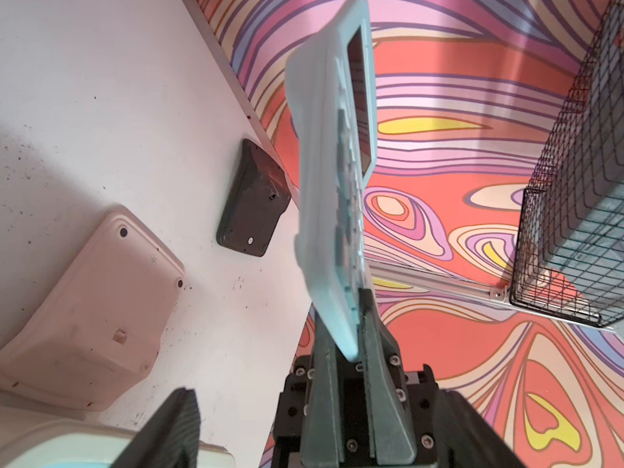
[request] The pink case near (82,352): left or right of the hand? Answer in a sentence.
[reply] To bring the tool in line with the pink case near (82,352), nudge it left.
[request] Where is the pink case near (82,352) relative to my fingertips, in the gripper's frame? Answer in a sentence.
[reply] Measured from the fingertips in gripper coordinates, the pink case near (82,352) lies 20.1 cm left, 11.3 cm down and 12.6 cm forward.
